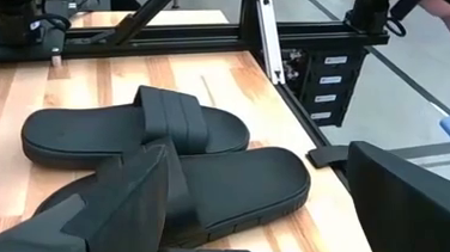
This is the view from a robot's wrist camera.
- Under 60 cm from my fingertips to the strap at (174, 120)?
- yes
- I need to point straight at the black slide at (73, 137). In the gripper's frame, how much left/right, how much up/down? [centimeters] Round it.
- Move the gripper 17 cm left and 12 cm down.
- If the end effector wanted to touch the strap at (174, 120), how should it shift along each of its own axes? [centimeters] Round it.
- Using the gripper's own axes, the move from the fingertips to the strap at (174, 120) is 7 cm left, 11 cm down and 27 cm forward.
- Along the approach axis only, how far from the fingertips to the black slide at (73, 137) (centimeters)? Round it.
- The black slide at (73, 137): 27 cm.
